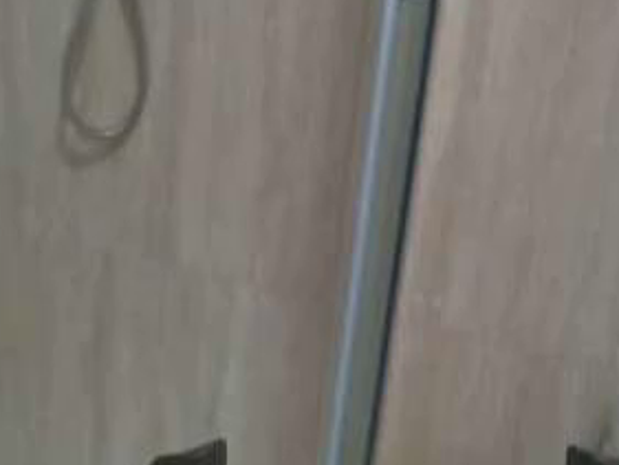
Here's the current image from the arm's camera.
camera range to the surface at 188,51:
112.3 cm
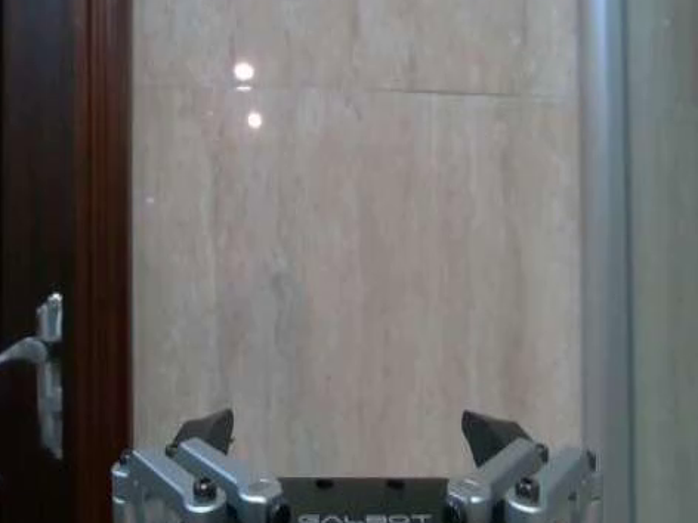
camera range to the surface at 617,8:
56.4 cm
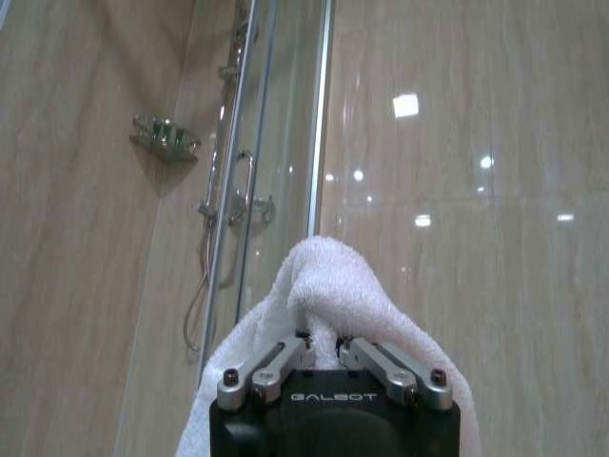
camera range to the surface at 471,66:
107.6 cm
